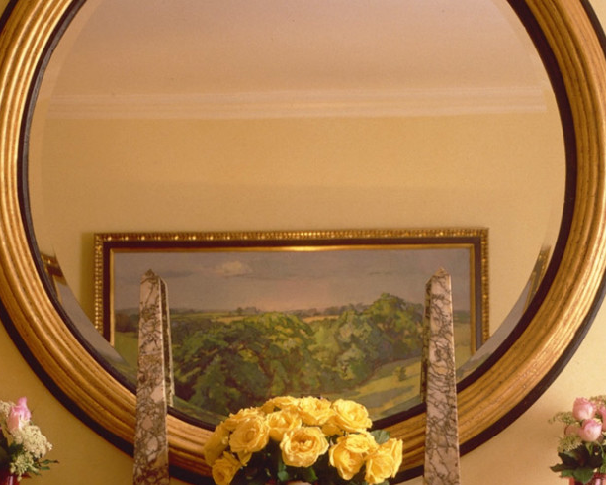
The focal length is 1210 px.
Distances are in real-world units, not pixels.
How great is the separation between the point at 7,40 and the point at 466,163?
3.61 ft

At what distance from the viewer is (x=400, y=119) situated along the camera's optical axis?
283cm

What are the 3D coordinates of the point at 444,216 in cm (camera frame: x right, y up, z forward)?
(33, 6, 280)

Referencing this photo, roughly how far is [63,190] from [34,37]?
36 centimetres

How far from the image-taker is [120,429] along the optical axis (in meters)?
2.72

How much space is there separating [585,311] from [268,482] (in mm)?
842

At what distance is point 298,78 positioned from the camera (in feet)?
9.34

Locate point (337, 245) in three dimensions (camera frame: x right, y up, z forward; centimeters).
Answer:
(8, -1, 279)

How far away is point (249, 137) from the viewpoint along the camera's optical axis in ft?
9.30

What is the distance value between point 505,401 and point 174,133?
0.98m

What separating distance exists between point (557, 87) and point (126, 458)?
1.31m

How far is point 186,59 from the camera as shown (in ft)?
9.37

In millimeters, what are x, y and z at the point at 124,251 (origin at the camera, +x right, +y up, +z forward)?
(-415, -22, 2800)

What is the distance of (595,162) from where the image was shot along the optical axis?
9.14 feet

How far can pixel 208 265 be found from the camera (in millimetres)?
2785

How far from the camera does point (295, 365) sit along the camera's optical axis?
108 inches

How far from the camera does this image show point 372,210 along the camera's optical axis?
280 cm

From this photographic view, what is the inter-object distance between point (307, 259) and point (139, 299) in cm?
39
